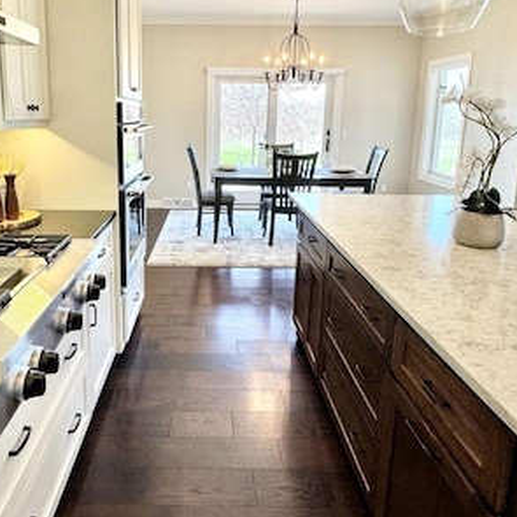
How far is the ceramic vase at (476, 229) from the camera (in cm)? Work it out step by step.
Edges: (452, 228), (506, 228)
Actual span ~ 21.1 cm
Span in pixels = 506 - 452 = 54 px
Focal length ~ 460 px
Distance from the camera = focal length * actual span / span in pixels = 460 * 21.1 / 54 = 179.7 cm
